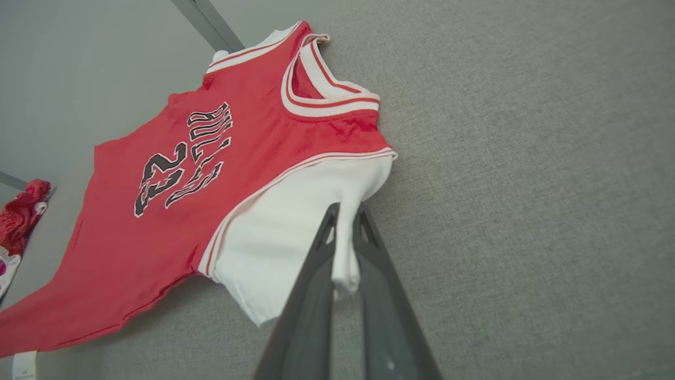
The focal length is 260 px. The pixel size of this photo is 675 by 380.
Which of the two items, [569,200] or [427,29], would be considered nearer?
[569,200]

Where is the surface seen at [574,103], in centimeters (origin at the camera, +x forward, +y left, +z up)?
(16.1, -15.5, 5.5)

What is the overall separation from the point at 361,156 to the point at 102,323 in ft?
0.90

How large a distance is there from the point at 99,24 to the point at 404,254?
33.95 inches

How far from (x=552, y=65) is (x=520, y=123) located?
57 millimetres

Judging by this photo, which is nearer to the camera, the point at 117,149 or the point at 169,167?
the point at 169,167

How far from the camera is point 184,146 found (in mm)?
305

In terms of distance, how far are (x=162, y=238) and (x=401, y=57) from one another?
0.941 ft

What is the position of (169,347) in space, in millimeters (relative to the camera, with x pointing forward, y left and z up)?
(210, 138, -132)

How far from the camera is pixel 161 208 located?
0.867ft

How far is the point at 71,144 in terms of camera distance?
85.6 centimetres

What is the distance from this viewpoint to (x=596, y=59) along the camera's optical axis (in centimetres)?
16.8

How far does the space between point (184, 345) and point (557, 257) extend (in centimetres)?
26.6

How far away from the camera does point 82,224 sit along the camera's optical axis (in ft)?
1.12

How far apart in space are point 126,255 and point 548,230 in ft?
1.17

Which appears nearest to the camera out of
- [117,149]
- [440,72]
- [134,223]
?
[440,72]

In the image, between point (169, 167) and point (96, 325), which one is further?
point (169, 167)

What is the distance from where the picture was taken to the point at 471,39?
219 mm

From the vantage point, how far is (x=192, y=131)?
0.31m

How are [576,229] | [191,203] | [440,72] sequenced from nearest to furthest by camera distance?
[576,229]
[440,72]
[191,203]

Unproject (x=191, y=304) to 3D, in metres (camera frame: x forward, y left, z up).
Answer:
(0.215, 0.120, -0.097)

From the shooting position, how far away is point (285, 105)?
249mm

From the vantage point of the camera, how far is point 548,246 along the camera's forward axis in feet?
0.45
